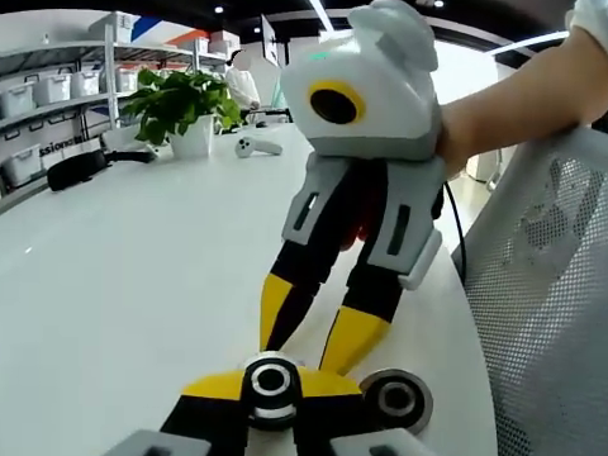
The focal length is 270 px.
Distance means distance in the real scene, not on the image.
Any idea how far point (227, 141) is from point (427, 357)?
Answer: Just about 1074 mm.
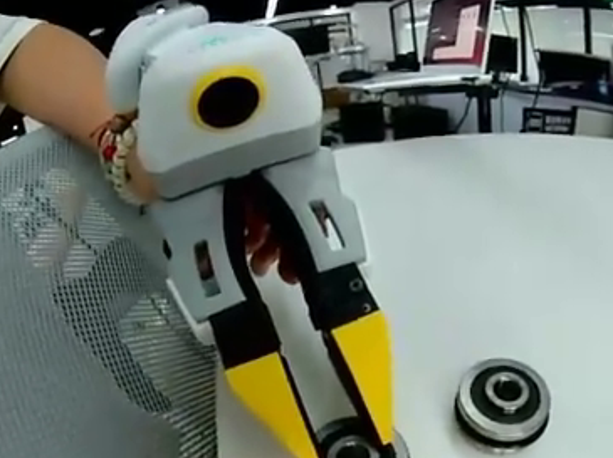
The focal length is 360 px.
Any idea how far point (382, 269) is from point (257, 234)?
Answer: Just about 99 mm.
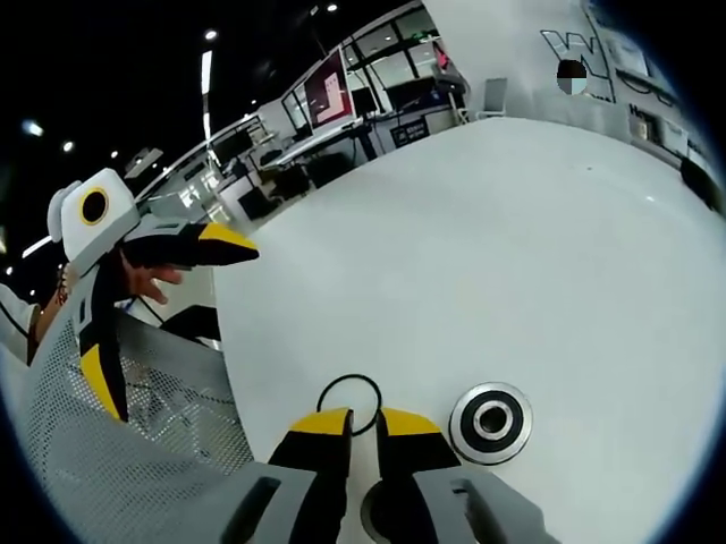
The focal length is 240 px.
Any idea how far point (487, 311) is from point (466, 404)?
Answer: Just about 76 mm.
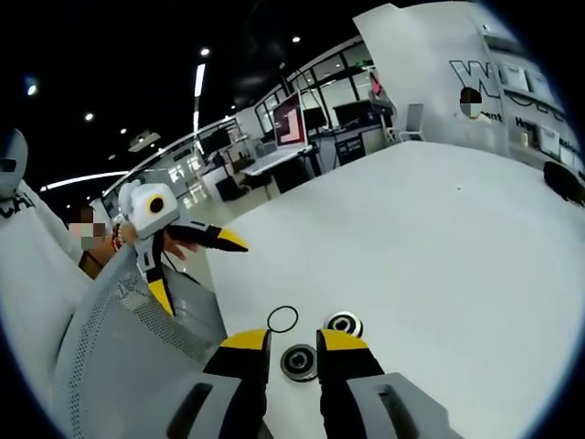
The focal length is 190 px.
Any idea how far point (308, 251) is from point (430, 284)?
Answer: Just about 217 mm.
